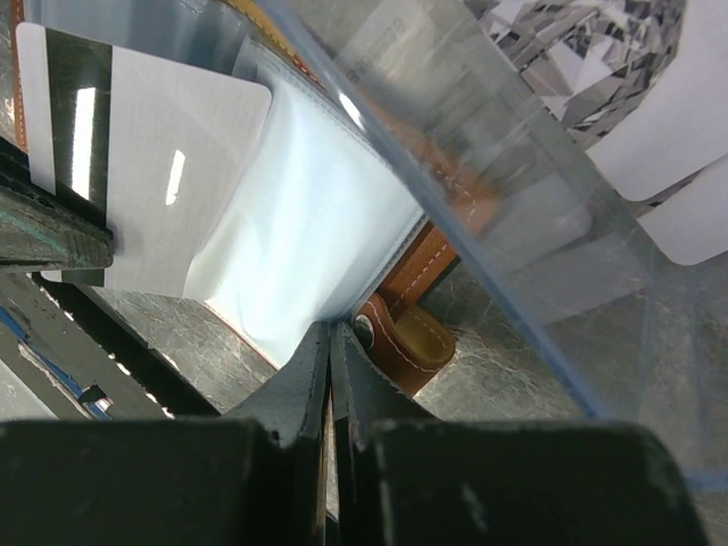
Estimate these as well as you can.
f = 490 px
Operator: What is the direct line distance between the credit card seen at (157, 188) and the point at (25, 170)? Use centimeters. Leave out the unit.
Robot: 3.3
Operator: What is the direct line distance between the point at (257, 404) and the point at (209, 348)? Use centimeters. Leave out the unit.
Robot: 12.3
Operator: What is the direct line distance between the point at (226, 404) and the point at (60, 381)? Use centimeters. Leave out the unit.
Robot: 14.3
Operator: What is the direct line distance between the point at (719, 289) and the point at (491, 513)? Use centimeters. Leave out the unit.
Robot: 9.3
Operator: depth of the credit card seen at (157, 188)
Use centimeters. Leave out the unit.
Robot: 13.5
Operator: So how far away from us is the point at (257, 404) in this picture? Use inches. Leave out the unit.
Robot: 3.3
